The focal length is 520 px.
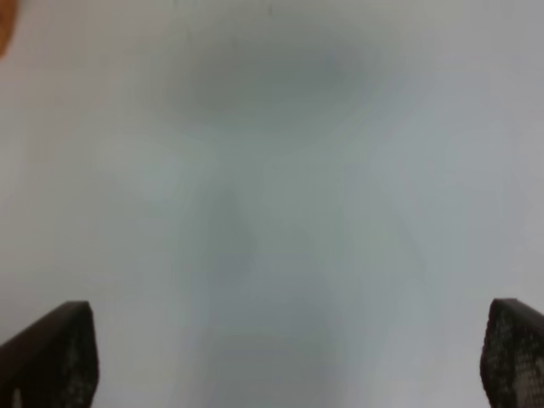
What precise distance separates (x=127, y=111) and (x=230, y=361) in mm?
192

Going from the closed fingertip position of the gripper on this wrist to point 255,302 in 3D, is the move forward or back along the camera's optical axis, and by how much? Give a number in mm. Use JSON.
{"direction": "forward", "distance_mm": 228}

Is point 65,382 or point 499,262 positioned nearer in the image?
point 65,382

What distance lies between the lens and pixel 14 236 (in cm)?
35.7

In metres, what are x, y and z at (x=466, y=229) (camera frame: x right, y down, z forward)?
(0.133, 0.017, 0.361)

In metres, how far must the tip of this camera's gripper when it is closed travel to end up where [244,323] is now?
0.232

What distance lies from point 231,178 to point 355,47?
0.141 metres

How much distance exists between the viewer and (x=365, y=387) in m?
0.338

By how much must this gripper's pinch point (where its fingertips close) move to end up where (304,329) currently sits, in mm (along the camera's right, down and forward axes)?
(18, 53, 225)

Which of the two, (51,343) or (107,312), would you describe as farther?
(107,312)

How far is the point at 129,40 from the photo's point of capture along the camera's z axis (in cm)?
39.5

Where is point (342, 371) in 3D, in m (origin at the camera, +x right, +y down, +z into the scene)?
(0.045, 0.109, 0.340)

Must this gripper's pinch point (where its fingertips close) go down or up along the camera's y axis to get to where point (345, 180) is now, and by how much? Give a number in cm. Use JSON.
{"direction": "up", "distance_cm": 4.7}

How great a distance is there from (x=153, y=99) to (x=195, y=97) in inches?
1.20

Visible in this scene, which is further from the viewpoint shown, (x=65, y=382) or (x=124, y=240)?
(x=124, y=240)

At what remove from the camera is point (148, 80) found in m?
0.387

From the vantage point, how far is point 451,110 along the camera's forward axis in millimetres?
385

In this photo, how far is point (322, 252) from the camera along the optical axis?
1.171ft

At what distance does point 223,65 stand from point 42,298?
0.208 m

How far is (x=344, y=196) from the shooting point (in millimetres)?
367

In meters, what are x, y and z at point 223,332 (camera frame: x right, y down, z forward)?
(-0.033, 0.085, 0.343)

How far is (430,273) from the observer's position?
35.4 centimetres

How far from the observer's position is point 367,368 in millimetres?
341

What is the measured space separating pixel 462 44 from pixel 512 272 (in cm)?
17.5
